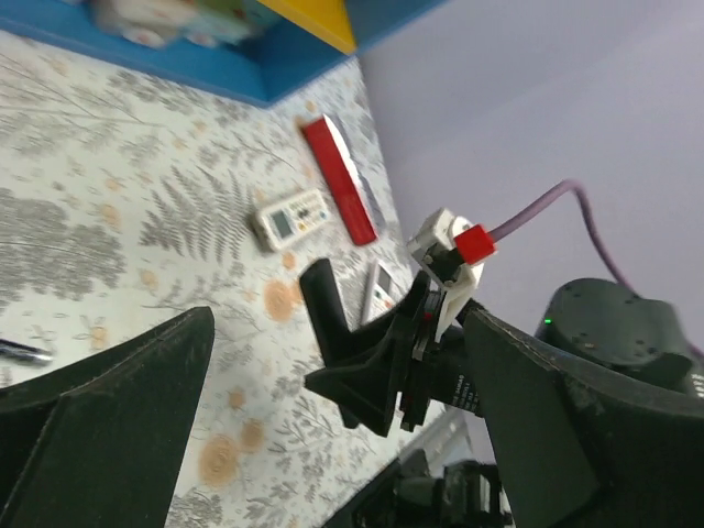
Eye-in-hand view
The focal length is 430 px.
[request] Say the depth of pixel (543, 284).
(A) 137 centimetres
(B) 37 centimetres
(C) 72 centimetres
[reply] C
[request] Which is nearer to us in this shot, pixel (609, 88) or pixel (436, 21)?
(A) pixel (436, 21)
(B) pixel (609, 88)
[reply] B
[request] What's the range from the camera to pixel (107, 130)?
(A) 17 centimetres
(B) 35 centimetres
[reply] B
[request] Give the depth of pixel (23, 453) relative to the camera.
(A) 10 centimetres
(B) 6 centimetres
(C) 4 centimetres
(D) 14 centimetres
[reply] B
[request] How far are pixel (402, 185) and pixel (543, 284) from each other?
(A) 57 centimetres
(B) 18 centimetres
(C) 32 centimetres
[reply] C
[request] How far away from the viewer does pixel (173, 33) sit?
(A) 17 centimetres
(B) 39 centimetres
(C) 58 centimetres
(D) 26 centimetres
[reply] B
[request] At what distance from the camera does pixel (402, 185) appear?
(A) 138 centimetres
(B) 84 centimetres
[reply] B
